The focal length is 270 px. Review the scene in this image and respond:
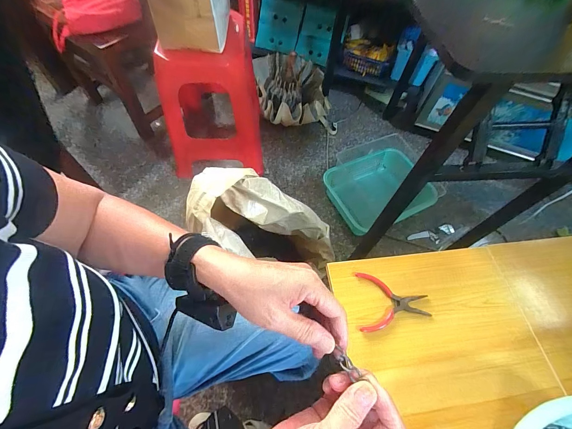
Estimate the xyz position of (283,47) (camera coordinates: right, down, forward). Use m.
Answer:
(-0.013, -0.825, 1.355)

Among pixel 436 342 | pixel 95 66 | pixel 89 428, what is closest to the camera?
pixel 89 428

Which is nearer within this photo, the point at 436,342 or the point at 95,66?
the point at 436,342

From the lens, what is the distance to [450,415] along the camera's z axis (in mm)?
360

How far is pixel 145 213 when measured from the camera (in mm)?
323

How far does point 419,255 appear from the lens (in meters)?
0.47

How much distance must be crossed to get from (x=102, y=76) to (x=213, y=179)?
3.233 ft

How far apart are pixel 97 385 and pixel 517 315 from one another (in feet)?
1.84

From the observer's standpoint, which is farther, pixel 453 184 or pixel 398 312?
pixel 453 184

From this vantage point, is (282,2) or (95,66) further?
(282,2)

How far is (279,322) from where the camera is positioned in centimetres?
23.5

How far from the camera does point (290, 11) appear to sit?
122.4 cm

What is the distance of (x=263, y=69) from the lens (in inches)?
49.74

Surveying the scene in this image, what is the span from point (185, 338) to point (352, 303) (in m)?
0.27

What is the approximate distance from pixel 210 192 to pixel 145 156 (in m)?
0.86

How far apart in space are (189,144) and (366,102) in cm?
91.7

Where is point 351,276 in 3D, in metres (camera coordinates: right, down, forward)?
(0.106, 0.101, 0.446)

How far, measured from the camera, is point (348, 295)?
1.414 feet

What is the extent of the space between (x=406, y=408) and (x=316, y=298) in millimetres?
251

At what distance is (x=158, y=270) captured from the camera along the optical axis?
0.30m

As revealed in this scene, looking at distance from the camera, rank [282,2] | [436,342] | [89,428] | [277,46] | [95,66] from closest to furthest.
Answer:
[89,428], [436,342], [95,66], [282,2], [277,46]

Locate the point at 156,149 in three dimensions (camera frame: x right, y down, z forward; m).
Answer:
(-0.600, -0.301, 1.265)

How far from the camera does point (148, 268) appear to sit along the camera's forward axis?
0.30 m
